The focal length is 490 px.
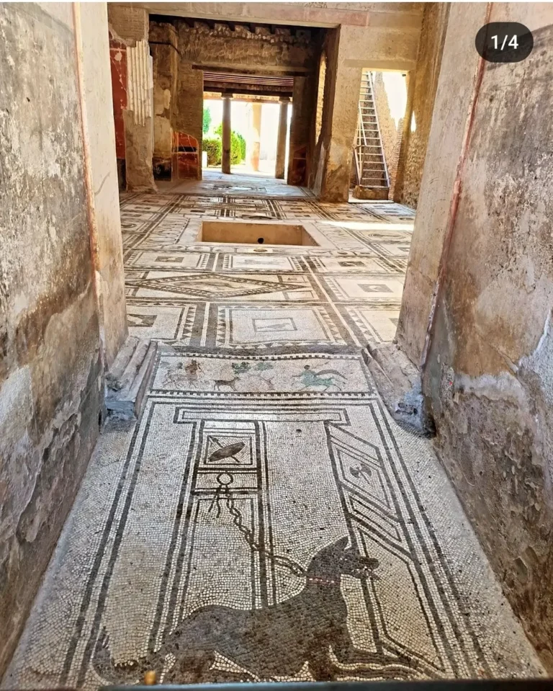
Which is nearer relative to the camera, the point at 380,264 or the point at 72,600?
the point at 72,600

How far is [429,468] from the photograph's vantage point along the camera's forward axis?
1490 mm

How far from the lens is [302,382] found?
1.93m

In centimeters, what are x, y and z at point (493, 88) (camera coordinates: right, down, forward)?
(59, -69, 132)

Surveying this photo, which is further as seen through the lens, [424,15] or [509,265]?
[424,15]

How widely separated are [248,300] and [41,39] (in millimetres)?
1901

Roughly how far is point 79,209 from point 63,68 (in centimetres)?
33

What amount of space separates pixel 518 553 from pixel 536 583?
0.28 feet

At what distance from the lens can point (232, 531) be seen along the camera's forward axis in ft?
4.00

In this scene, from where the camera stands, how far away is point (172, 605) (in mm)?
1015

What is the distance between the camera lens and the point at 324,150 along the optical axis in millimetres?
7688

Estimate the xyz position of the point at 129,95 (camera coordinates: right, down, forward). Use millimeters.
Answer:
(-2052, -3482, 6805)

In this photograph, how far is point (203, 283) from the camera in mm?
3135

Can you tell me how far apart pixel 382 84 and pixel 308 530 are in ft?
33.9

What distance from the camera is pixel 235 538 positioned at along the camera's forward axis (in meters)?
1.20

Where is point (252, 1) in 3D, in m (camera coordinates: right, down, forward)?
(-0.33, -4.71, 6.69)

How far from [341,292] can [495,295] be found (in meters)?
1.90

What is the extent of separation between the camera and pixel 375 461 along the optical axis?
1513 millimetres

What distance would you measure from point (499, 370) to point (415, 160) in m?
7.23

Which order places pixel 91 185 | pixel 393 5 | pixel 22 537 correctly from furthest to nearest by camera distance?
pixel 393 5, pixel 91 185, pixel 22 537

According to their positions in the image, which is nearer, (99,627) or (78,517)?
(99,627)

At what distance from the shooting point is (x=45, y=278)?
41.6 inches

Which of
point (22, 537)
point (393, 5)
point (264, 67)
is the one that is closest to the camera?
point (22, 537)
